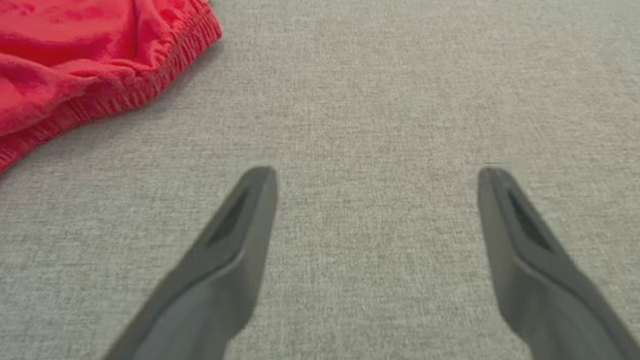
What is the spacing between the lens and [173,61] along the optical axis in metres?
0.229

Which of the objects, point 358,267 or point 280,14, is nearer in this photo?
point 358,267

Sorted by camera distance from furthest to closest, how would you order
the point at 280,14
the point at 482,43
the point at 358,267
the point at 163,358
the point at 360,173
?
the point at 280,14
the point at 482,43
the point at 360,173
the point at 358,267
the point at 163,358

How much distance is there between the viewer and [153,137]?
219mm

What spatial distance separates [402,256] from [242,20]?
0.187m

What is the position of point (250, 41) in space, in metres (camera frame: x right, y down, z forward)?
(-0.038, -0.077, 0.278)

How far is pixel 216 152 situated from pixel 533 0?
0.256 metres

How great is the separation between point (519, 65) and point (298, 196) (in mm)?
152

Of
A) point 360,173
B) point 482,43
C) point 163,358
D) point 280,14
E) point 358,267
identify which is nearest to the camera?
point 163,358

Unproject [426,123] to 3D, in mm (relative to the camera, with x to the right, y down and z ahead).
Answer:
(49, -26, 227)

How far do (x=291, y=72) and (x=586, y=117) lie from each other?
0.481ft

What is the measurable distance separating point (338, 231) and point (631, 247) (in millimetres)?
109

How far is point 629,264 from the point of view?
174 mm

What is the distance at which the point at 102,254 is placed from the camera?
179mm

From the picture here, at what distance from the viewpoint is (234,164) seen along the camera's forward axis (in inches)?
8.17

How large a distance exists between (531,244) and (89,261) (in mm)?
149

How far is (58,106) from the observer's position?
0.206m

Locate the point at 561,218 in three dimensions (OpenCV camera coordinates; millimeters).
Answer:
(93, 15, 188)

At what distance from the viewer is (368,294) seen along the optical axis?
0.550 ft

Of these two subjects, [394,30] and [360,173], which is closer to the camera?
[360,173]

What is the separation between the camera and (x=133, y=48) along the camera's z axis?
0.756ft

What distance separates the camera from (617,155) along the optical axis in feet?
0.698

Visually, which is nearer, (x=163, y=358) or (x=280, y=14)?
(x=163, y=358)
